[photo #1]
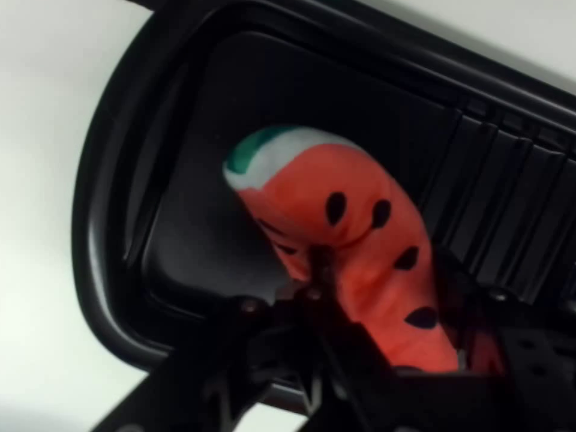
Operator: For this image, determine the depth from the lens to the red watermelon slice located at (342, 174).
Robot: roughly 0.143 m
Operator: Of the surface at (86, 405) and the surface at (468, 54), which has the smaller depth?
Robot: the surface at (468, 54)
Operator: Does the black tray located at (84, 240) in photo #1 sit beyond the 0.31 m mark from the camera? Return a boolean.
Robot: false
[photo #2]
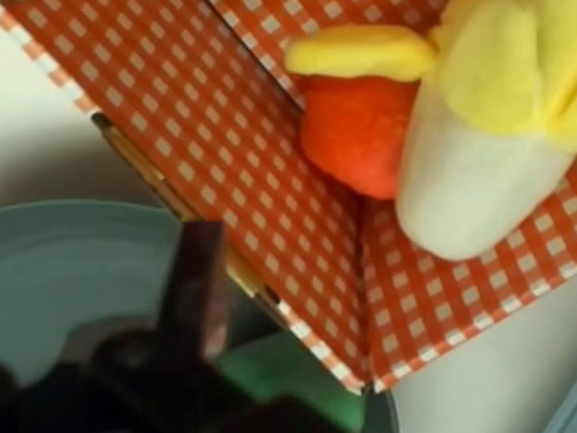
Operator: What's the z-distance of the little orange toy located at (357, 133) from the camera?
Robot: roughly 0.328 m
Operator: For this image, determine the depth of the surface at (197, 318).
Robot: roughly 0.128 m
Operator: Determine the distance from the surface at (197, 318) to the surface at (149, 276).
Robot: roughly 0.300 m
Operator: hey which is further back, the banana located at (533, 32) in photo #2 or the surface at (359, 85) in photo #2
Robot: the surface at (359, 85) in photo #2
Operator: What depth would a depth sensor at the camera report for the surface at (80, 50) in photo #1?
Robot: roughly 0.176 m
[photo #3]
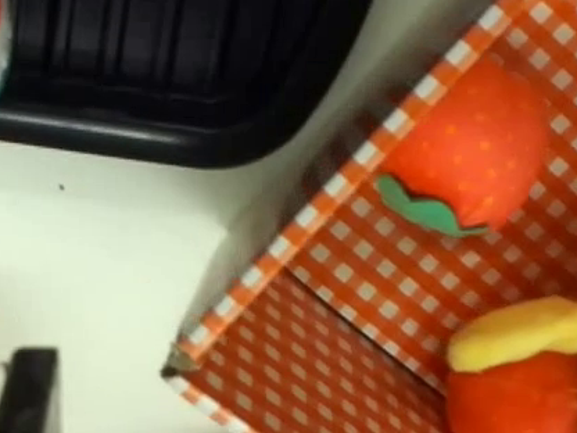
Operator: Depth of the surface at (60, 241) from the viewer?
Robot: roughly 0.355 m
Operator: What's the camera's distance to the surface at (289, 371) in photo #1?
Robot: roughly 0.122 m
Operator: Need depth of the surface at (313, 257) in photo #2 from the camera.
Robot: roughly 0.336 m
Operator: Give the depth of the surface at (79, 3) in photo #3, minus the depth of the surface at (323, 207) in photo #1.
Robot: 0.184 m
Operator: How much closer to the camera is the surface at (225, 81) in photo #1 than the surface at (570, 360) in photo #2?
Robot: 0.264 m
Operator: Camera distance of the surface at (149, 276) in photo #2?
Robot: roughly 0.423 m
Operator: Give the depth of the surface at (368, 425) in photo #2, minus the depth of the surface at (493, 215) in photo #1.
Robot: 0.244 m
